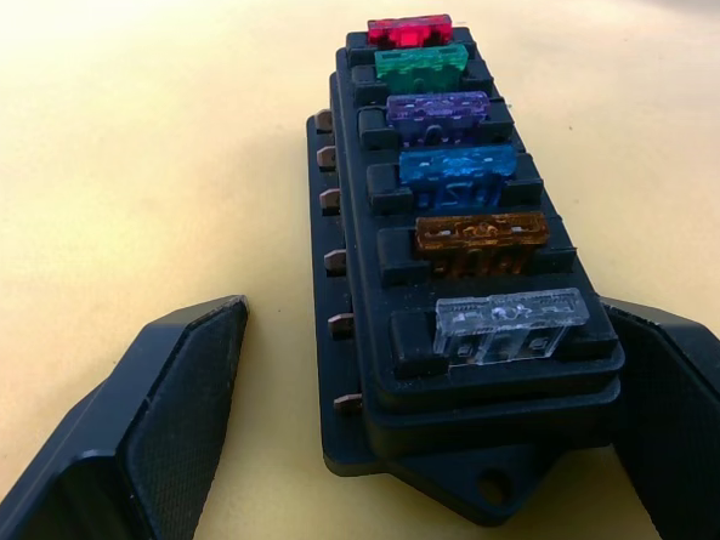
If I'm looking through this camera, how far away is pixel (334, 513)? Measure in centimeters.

Close to 8.1 cm.

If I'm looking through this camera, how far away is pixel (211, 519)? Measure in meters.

The camera is 0.080 m from pixel (211, 519).

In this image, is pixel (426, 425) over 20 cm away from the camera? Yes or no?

no

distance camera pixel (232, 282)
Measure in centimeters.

It's 11.1 cm away.

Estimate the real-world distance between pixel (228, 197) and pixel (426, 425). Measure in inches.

Somewhere around 3.3 in.

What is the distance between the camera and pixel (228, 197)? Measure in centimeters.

I'd say 12.8 cm.

